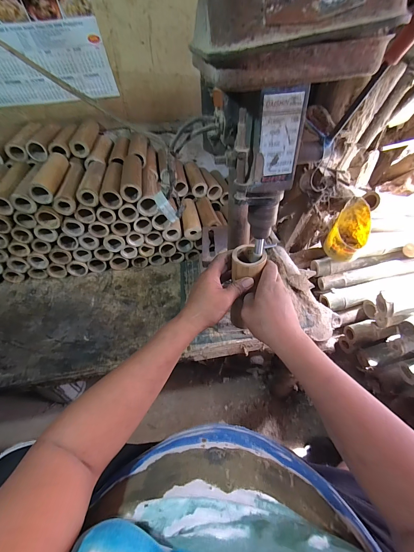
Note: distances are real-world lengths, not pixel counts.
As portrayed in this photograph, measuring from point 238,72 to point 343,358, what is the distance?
2.925ft

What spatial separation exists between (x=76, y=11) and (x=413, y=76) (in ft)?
2.561

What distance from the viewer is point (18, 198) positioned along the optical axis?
619 millimetres

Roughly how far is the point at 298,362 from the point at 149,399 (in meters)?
0.213

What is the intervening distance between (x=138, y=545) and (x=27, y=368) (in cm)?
52.4

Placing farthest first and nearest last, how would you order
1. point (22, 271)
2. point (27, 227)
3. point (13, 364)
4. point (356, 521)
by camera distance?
point (22, 271) > point (27, 227) > point (13, 364) > point (356, 521)

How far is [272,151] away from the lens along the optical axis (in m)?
0.286

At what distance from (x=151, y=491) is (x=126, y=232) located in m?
0.597

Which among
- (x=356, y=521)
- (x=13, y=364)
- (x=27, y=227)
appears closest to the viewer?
(x=356, y=521)

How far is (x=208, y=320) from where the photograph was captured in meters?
0.393

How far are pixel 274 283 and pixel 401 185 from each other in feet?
3.785

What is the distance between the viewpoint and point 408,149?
1.362 m

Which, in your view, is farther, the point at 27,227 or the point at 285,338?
the point at 27,227

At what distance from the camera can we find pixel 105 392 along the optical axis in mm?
342

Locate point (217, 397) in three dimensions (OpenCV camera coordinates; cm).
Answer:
(4.2, 49.0, 104.9)

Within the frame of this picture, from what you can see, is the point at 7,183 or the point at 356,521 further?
the point at 7,183

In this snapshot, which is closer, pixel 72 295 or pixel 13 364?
pixel 13 364

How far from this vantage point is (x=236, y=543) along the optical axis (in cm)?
25.2

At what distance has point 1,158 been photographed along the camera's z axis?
72.0 centimetres

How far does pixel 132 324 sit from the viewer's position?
687mm

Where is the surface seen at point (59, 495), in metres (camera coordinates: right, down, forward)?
(-0.149, 0.221, 0.261)

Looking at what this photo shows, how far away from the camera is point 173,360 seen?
0.387 m

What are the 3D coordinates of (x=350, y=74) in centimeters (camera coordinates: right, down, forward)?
(11.9, -16.7, 21.5)
